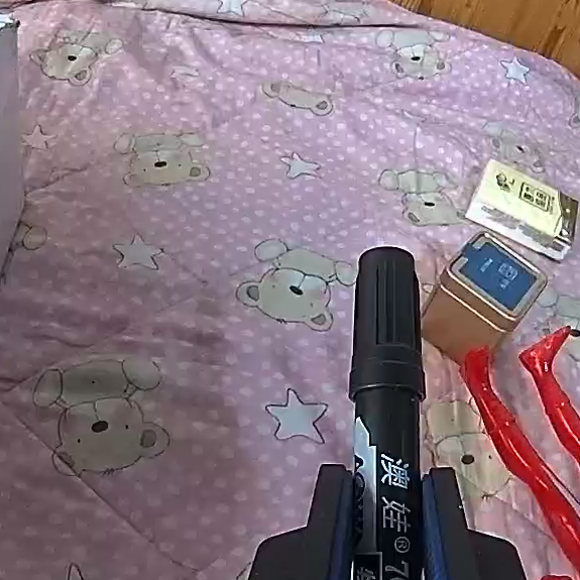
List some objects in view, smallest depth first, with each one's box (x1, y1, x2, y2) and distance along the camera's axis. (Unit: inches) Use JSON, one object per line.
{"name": "small brown box", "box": [422, 232, 546, 364], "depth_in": 12.3}
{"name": "small yellow white box", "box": [465, 160, 579, 260], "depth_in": 16.0}

